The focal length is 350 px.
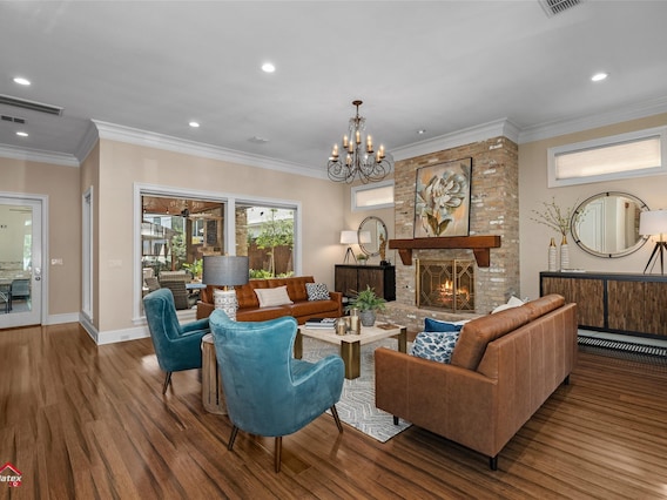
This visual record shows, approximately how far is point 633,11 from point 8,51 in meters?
5.38

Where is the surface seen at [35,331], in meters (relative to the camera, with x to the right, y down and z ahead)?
(-4.97, 1.36, 5.86)

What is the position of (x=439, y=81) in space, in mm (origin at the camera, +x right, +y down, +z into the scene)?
(1175, -1859, 3804)

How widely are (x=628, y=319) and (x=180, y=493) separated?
16.2ft

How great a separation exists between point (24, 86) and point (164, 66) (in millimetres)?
1780

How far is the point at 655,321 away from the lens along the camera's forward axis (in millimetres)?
3945

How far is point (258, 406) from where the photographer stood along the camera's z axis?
2104mm

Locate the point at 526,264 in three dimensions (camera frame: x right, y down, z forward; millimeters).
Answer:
(3038, 230, 5399)

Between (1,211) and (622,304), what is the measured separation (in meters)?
9.50

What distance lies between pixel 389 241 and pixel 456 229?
146cm

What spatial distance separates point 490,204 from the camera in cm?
525

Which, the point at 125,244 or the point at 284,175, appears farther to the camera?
the point at 284,175

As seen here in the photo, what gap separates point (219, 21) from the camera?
9.26 ft

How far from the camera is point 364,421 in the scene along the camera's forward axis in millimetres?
2716

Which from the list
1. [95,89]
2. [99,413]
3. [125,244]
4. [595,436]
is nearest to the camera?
[595,436]

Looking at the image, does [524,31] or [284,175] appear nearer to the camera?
[524,31]

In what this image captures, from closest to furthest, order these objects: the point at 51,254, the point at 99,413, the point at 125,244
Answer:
the point at 99,413 < the point at 125,244 < the point at 51,254

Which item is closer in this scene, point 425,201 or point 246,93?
point 246,93

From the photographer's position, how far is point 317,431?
261cm

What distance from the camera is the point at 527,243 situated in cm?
539

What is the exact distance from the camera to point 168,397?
3241mm

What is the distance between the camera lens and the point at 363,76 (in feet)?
12.1

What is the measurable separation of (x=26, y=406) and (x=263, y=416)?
8.16 ft
